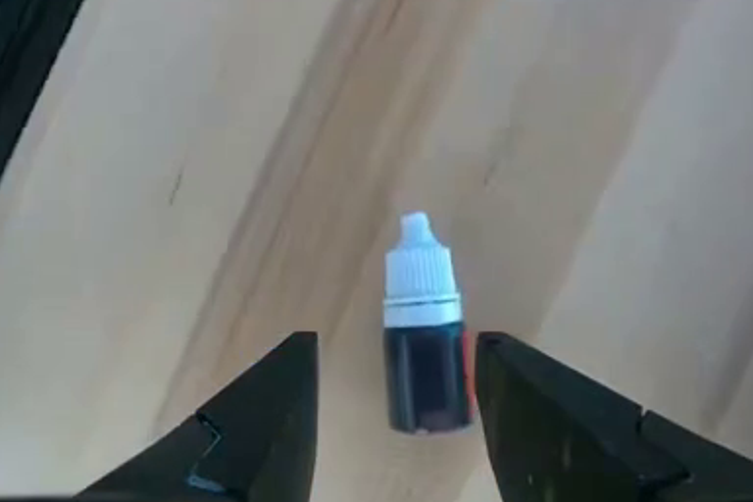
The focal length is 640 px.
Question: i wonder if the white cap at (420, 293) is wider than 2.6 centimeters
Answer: No

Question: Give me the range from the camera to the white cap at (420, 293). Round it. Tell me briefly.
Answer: Maybe 13 centimeters.

